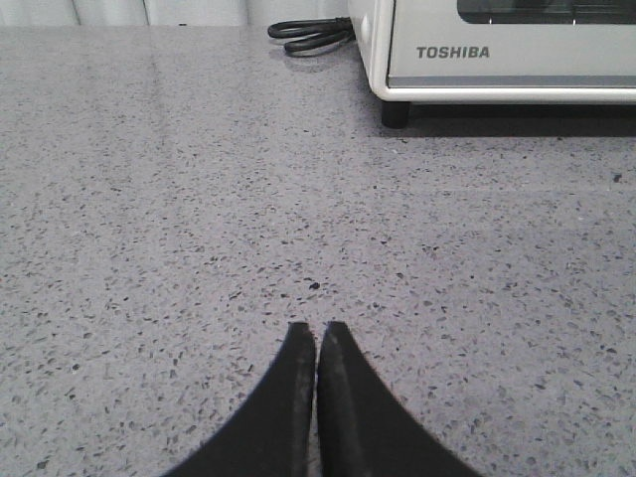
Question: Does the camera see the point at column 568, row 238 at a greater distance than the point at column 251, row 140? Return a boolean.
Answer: False

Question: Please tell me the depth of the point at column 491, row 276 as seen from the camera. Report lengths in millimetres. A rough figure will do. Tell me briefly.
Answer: Somewhere near 201 mm.

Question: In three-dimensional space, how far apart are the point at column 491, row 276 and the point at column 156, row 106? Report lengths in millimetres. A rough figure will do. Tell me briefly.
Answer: roughly 261 mm

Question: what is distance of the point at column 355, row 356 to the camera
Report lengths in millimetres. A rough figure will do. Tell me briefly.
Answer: I'd estimate 94 mm.

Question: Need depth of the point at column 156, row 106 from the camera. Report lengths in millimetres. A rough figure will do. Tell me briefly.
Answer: Depth: 352 mm.

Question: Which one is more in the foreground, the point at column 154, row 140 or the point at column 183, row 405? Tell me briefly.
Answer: Pretty sure it's the point at column 183, row 405.

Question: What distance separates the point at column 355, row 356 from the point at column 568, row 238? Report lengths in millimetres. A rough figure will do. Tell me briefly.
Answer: The distance is about 166 mm.

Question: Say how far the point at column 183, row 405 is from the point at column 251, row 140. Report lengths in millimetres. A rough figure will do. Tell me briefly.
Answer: They're about 188 mm apart.

